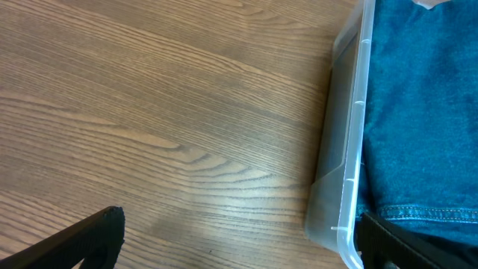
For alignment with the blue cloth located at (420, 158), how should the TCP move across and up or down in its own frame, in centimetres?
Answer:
19.1 cm right, then 6.1 cm down
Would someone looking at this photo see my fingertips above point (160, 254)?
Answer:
yes
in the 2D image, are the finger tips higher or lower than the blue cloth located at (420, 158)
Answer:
lower
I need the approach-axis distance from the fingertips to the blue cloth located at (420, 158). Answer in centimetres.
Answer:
14.7 cm
